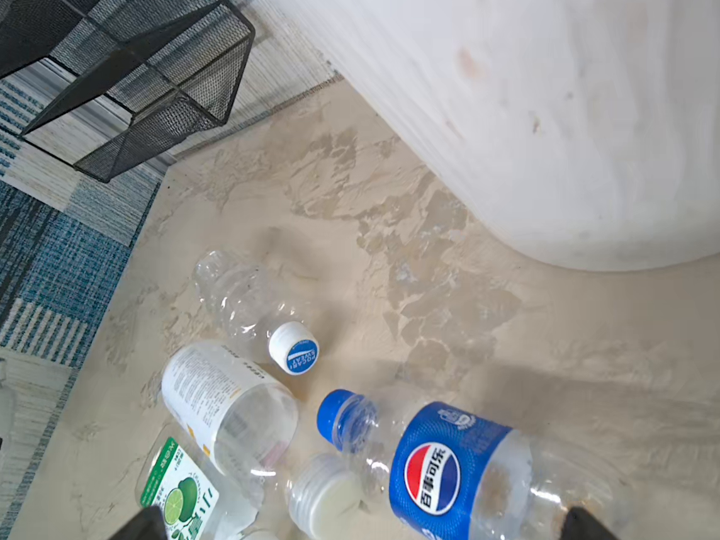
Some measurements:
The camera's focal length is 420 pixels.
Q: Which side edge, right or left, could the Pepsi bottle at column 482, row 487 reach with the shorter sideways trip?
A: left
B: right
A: B
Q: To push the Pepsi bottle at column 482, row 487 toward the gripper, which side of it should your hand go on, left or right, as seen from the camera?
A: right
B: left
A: A
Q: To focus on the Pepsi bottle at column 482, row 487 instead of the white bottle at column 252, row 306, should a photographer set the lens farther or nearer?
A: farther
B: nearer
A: B
